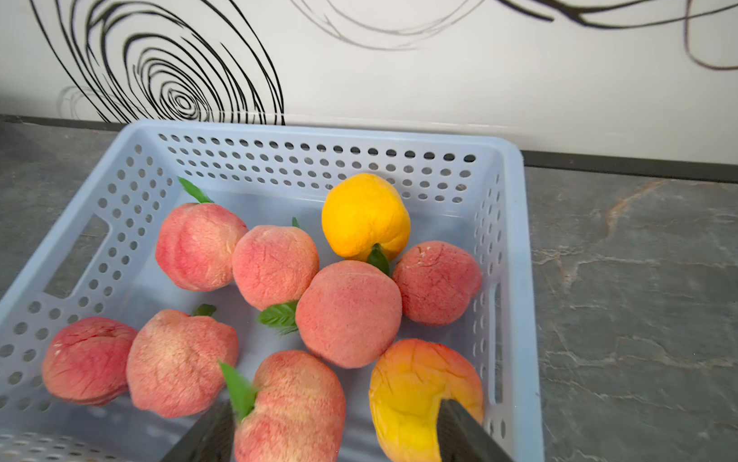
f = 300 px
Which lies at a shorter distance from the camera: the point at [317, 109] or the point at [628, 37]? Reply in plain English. The point at [628, 37], it seems.
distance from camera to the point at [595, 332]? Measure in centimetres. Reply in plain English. It's 24.5 cm away.
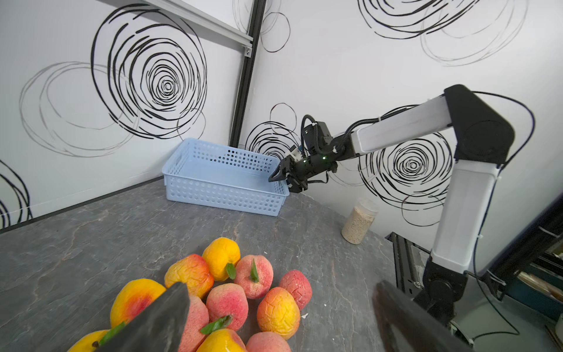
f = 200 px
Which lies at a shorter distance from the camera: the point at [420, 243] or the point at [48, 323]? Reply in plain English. The point at [48, 323], it seems.
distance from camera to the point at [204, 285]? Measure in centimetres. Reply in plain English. It's 32.2 cm away.
